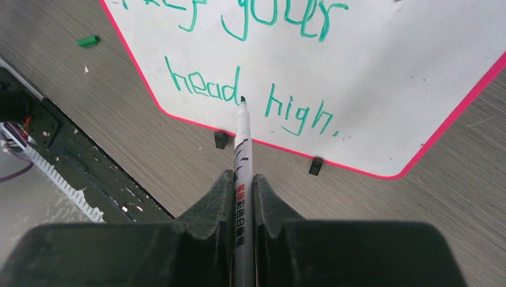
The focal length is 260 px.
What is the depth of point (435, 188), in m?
0.33
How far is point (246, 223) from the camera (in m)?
0.11
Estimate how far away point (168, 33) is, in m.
0.26
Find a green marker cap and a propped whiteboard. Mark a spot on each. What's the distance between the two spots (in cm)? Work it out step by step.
Green marker cap: at (86, 42), depth ≈ 45.6 cm
Propped whiteboard: at (359, 74), depth ≈ 21.3 cm
Difference across the image ≈ 40.3 cm
Depth difference = 45.6 - 21.3 = 24.3 cm
Total distance = √(difference across the image² + depth difference²) = √(40.3² + 24.3²) = 47.1 cm
